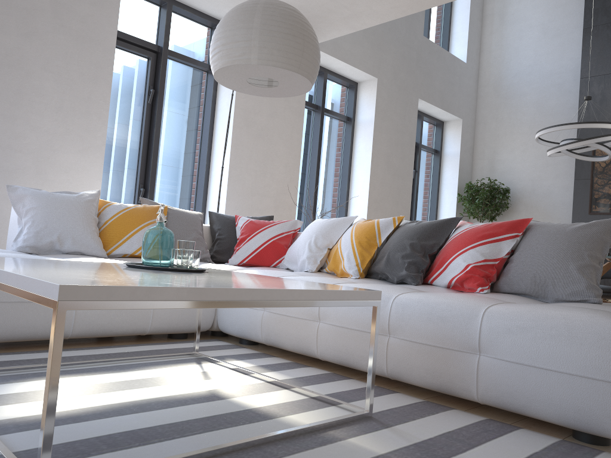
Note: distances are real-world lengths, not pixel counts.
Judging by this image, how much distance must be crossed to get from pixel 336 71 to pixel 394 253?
4.55m

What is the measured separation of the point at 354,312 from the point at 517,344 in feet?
2.46

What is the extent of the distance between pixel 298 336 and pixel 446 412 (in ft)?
2.93

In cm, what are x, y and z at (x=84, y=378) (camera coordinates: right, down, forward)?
(-84, 57, 201)

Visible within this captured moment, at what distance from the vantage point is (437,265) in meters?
2.85

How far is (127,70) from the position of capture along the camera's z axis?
5.12 m

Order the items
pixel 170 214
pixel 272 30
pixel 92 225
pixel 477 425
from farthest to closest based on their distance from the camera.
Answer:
pixel 170 214
pixel 92 225
pixel 272 30
pixel 477 425

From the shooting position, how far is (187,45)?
5.59m

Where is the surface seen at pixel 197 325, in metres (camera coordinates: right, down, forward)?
(-0.53, 0.47, 2.58)

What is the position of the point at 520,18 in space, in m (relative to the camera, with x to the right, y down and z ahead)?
(3.52, -3.46, 8.67)

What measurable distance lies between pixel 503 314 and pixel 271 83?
6.39ft

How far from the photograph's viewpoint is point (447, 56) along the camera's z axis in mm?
8376

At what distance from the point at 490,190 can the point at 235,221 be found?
5389mm

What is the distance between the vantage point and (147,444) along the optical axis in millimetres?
1401

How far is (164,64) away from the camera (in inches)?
207

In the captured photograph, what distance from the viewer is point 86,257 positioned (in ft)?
10.1

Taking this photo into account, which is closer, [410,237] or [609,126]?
[410,237]

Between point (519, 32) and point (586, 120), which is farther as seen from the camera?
point (519, 32)

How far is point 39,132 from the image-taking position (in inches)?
163

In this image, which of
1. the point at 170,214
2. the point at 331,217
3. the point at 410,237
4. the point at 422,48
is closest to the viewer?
the point at 410,237

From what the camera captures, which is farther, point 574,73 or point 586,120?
point 574,73

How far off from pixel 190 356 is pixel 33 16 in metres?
3.13

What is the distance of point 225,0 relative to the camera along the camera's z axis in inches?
207
